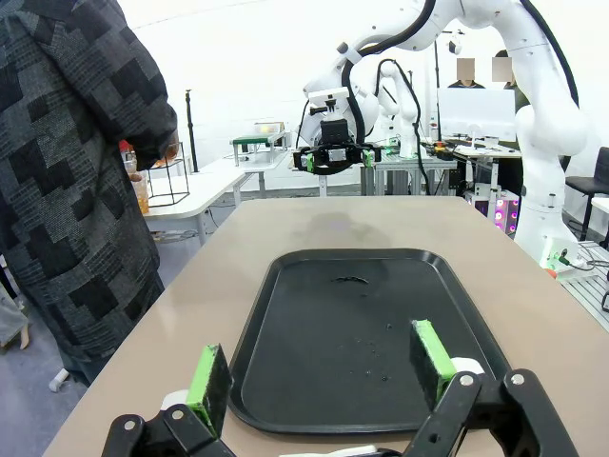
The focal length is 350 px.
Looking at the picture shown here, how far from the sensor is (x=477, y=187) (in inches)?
96.17

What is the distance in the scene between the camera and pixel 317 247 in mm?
597

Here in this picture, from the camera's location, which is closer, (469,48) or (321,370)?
(321,370)

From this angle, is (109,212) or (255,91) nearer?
(109,212)

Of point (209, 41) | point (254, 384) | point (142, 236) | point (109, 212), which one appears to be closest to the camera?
point (254, 384)

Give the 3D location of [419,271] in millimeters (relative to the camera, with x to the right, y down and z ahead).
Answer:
(167, 55, 486)

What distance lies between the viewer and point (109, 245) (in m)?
0.450

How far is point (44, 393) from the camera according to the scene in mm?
1180

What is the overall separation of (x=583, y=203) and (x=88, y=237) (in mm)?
3795

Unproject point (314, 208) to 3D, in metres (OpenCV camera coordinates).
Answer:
(0.021, -0.059, 0.795)

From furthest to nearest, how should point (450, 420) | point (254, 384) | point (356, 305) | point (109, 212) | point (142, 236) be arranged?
point (142, 236)
point (109, 212)
point (356, 305)
point (254, 384)
point (450, 420)

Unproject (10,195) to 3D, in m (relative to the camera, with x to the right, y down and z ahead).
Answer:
(-0.372, -0.049, 0.319)

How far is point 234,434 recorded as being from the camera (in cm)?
24.8

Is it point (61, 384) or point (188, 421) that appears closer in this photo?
point (188, 421)

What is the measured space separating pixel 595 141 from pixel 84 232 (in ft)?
12.033

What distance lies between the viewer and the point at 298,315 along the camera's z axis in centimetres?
40.7

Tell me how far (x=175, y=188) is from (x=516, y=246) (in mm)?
1028

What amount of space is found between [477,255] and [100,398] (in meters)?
0.569

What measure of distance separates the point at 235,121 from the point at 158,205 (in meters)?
2.885

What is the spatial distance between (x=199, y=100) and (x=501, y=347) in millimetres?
3853

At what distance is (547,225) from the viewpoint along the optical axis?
66.1cm

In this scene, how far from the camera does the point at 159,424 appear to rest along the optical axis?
94 mm

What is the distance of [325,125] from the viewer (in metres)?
0.592
